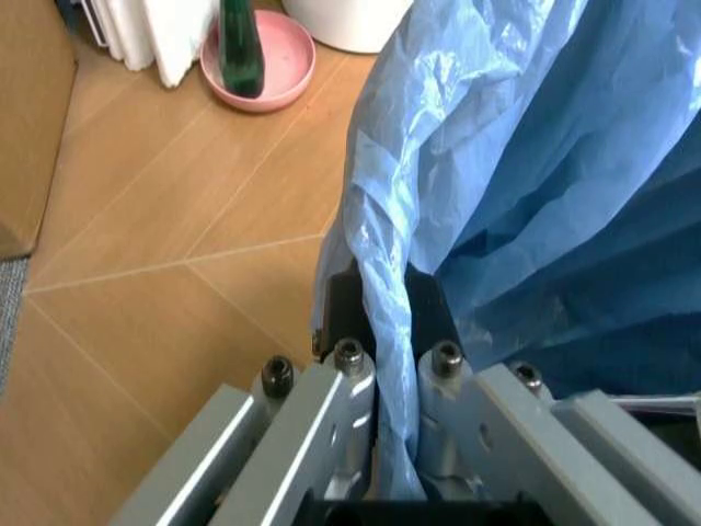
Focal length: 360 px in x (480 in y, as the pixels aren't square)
The camera's distance to pixel 67,284 comes out to 46 centimetres.
Pixel 21,263 appears at a camera distance of 46 centimetres.
The camera's distance to pixel 487,72 comes out to 11 centimetres.
The camera sees pixel 175,246 at a depth of 50 centimetres.
Pixel 21,263 lies at a distance from pixel 67,284 of about 7 centimetres.
Judging by eye, pixel 142,111 is 60 centimetres from the camera.
